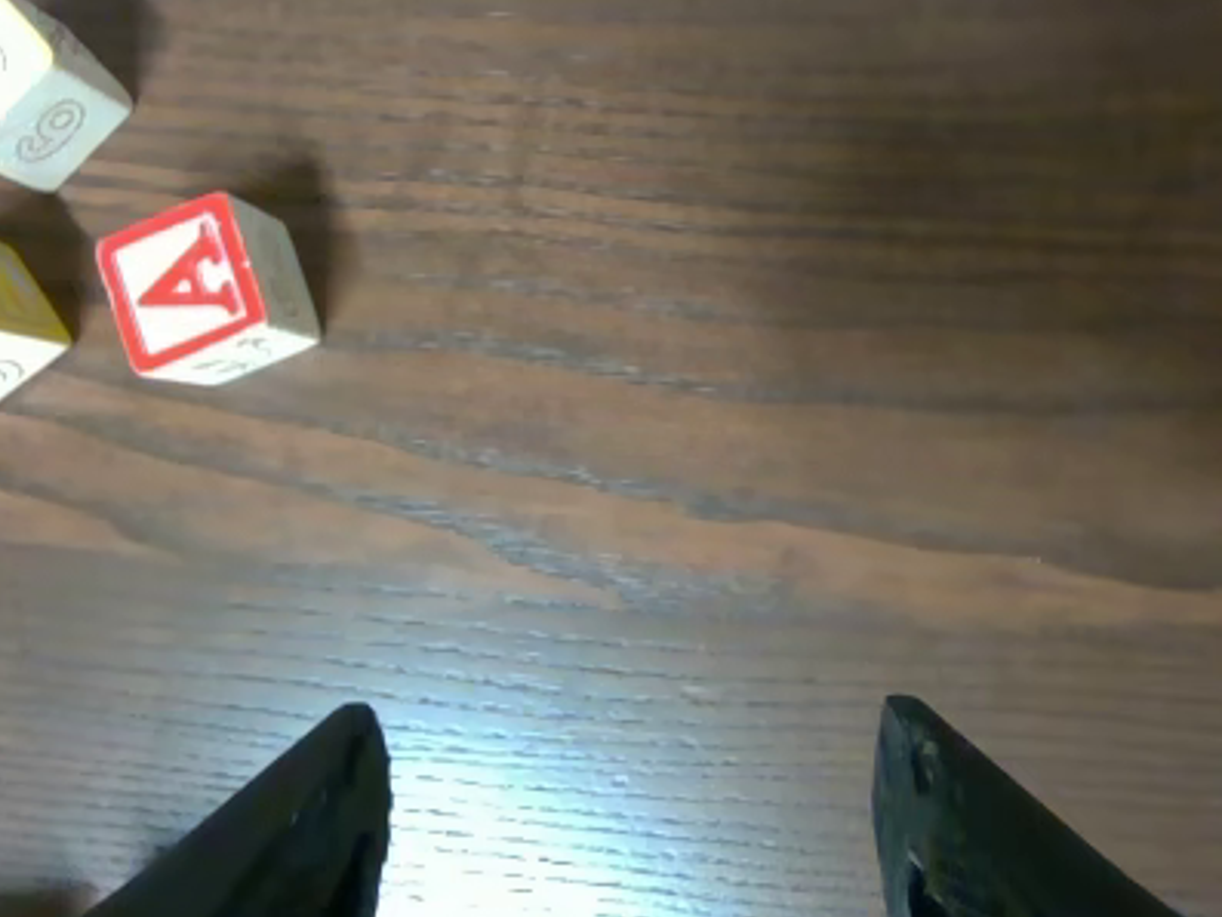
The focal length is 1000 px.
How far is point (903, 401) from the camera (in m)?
0.214
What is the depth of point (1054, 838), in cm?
6.6
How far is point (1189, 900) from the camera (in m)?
0.205
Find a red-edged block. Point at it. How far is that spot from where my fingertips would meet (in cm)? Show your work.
Where the fingertips would meet: at (610, 790), depth: about 9.5 cm
Red-edged block: at (201, 269), depth: about 19.8 cm
Forward = object depth - fingertip depth = 19.8 - 9.5 = 10.3 cm
Right of the fingertips: about -8.1 cm
Down from the fingertips: about -6.5 cm
Distance = sqrt(forward^2 + right^2 + down^2) = sqrt(10.3^2 + (-8.1)^2 + (-6.5)^2) = 14.6 cm
